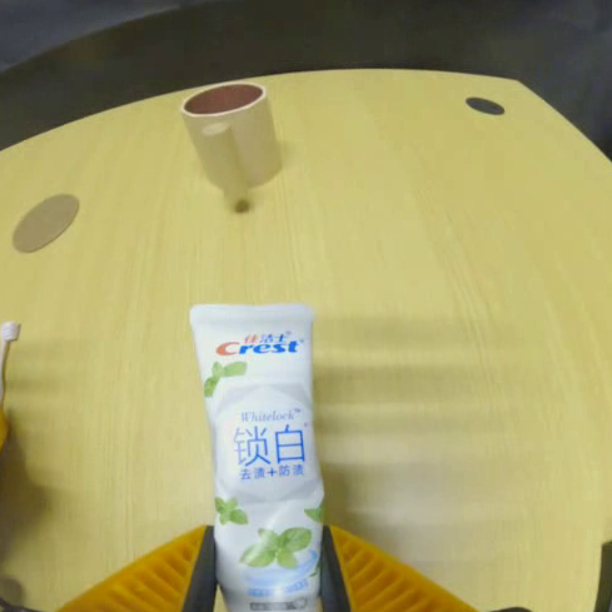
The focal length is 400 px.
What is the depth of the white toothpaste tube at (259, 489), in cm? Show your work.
Real size ≈ 3.5 cm
Endpoints: (212, 492), (324, 485)
Size in the image = √((324 - 212)² + (492 - 485)²) = 112 px
Depth = focal length · real size / size in the image = 400 · 3.5 / 112 = 12.5 cm
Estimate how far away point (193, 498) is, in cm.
22.1
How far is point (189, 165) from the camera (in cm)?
34.9
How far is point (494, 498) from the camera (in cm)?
19.2
